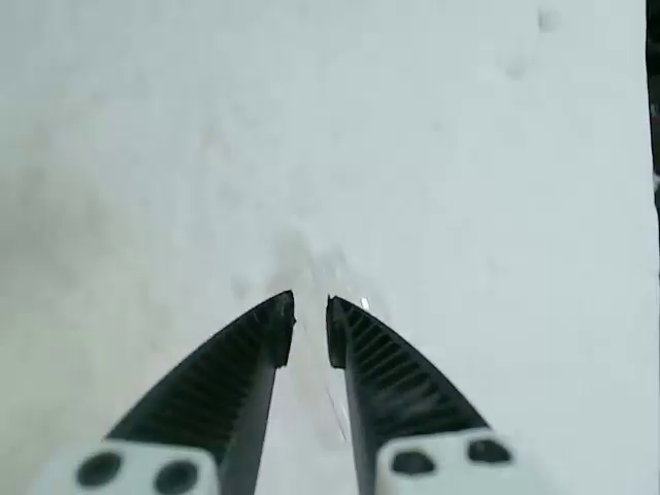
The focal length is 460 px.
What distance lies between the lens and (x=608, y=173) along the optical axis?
0.397 m

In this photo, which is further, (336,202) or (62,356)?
(336,202)

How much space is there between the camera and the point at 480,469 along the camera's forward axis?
7.2 centimetres

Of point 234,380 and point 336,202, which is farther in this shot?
point 336,202

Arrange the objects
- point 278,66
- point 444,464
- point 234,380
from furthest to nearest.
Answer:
point 278,66 > point 234,380 > point 444,464

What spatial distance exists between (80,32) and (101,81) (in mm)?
24

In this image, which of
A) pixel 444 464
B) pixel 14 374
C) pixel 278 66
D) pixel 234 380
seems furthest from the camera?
pixel 278 66

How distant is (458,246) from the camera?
30.4 cm

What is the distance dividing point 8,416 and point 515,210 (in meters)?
0.311

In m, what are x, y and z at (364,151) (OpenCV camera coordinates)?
(0.015, -0.058, 0.277)

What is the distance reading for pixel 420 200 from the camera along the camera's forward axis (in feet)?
0.960

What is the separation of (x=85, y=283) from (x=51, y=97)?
83 mm

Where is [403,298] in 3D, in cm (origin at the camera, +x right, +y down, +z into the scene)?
(3.9, 3.0, 27.7)

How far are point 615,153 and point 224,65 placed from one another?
341mm

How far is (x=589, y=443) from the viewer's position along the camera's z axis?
1.123 feet

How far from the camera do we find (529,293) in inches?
13.01

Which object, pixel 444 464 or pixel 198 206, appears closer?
pixel 444 464

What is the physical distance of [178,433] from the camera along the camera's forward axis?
0.273 feet

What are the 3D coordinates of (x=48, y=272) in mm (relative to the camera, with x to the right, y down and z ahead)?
(-120, 10, 193)

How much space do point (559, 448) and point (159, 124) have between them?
1.073 ft

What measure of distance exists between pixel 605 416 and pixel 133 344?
0.342 meters

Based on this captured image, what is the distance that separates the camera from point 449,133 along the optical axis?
0.313 metres

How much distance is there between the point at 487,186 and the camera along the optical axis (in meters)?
0.323
